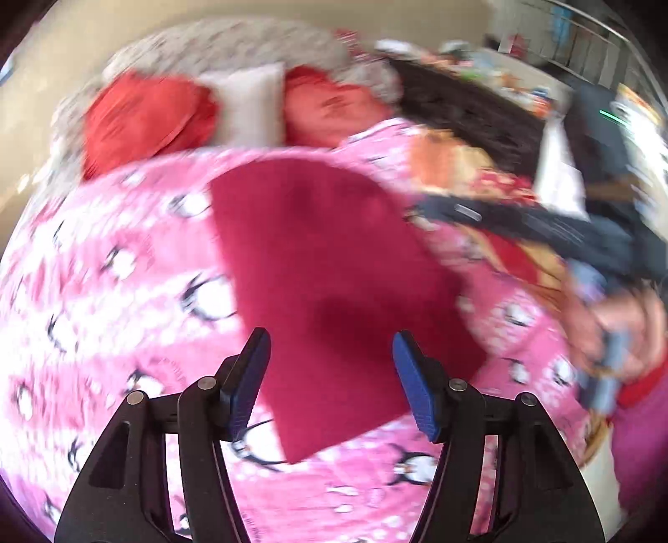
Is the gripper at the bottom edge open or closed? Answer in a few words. Open, jaws apart
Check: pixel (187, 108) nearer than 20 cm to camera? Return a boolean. False
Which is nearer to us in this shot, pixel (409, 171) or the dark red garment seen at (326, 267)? dark red garment seen at (326, 267)
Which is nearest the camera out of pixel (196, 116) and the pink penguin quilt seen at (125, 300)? pink penguin quilt seen at (125, 300)
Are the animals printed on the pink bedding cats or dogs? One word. Penguins
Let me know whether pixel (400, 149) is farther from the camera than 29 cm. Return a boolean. True
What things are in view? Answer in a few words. Bed, pillows, penguin bedding, dark red cloth, grippers, a hand
